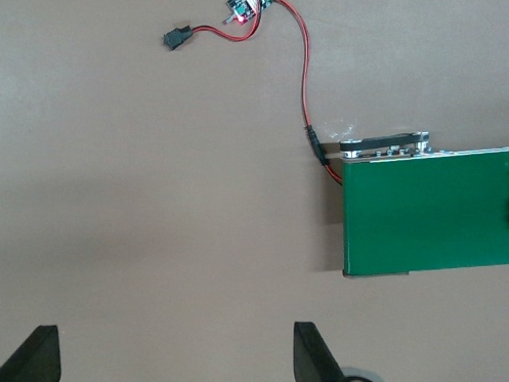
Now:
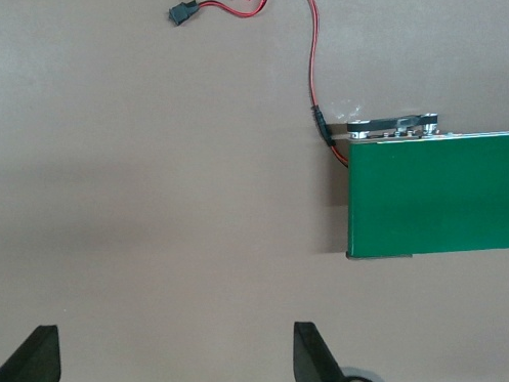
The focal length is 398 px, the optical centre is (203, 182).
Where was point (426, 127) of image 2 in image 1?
[418, 145]
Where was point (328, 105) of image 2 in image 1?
[321, 125]
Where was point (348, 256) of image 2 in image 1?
[345, 274]
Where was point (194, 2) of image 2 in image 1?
[187, 27]
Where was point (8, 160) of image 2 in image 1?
[7, 183]
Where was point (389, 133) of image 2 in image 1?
[382, 152]
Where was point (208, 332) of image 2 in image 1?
[207, 352]
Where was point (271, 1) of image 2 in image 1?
[263, 25]
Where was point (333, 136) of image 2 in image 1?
[327, 155]
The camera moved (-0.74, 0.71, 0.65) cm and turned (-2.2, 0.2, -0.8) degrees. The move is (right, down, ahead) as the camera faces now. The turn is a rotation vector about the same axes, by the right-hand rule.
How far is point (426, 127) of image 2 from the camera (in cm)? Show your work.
In image 1: (418, 145)
Lens distortion: small
With the camera's turn undone = (418, 145) rotated by (2.2, -0.2, 0.8) degrees = (418, 133)
Shift in x = 418 - 426 = -8 px, too small to triangulate
Depth: about 49.9 cm
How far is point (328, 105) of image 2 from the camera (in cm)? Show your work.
In image 1: (321, 125)
Lens distortion: small
With the camera's turn undone = (321, 125) rotated by (2.2, -0.2, 0.8) degrees = (321, 111)
Shift in x = 321 - 328 = -7 px, too small to triangulate
Depth: about 53.6 cm
